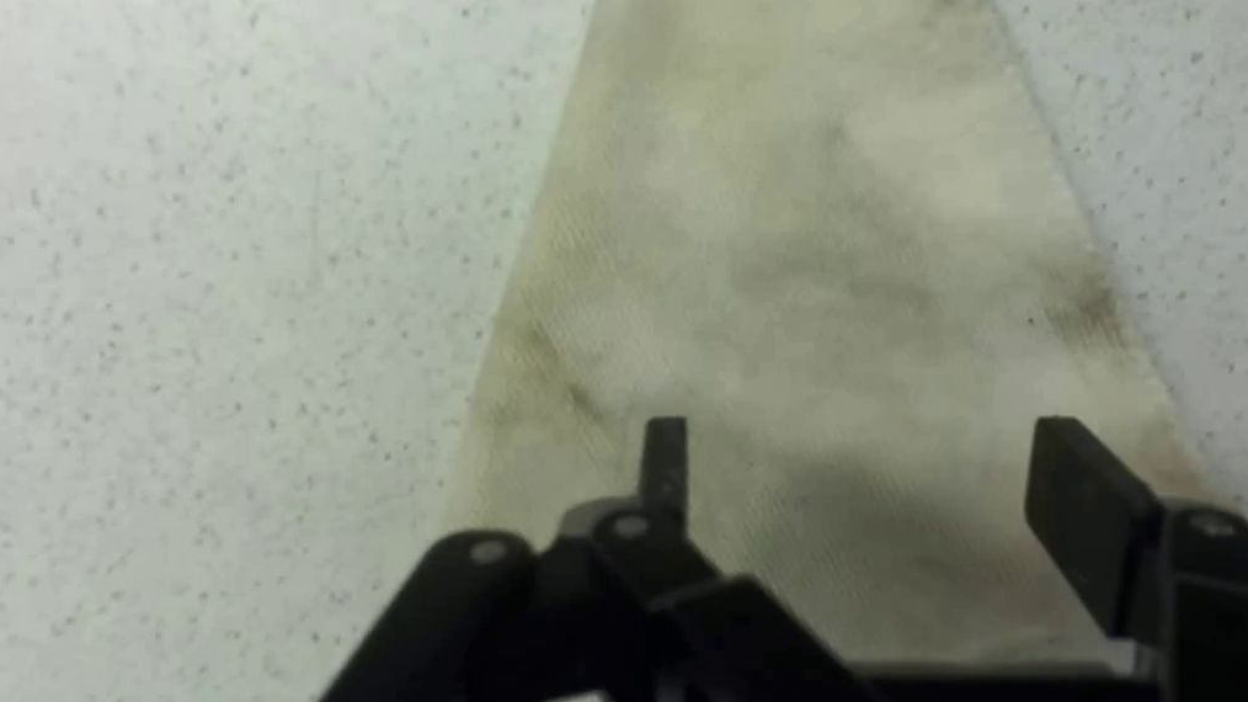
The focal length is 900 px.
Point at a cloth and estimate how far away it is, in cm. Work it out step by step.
Pixel: (809, 198)
Edges: (543, 181), (1155, 370)
Size in pixels = sqrt((1155 - 543)^2 + (370 - 181)^2) = 641 px
Physical size: about 17.0 cm
Depth = focal length * physical size / size in pixels = 900 * 17.0 / 641 = 23.9 cm
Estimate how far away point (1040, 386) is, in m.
0.240
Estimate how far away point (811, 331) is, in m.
0.236
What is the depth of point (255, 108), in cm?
23.0
